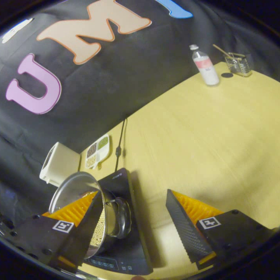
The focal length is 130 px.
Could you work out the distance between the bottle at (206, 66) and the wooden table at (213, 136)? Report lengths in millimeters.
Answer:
281
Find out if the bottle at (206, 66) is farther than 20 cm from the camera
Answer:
yes
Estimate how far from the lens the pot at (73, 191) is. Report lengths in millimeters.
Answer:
297
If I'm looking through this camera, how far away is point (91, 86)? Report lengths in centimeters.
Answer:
43.5
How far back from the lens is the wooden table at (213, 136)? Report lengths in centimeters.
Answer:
27.1
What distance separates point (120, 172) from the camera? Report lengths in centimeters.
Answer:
31.1
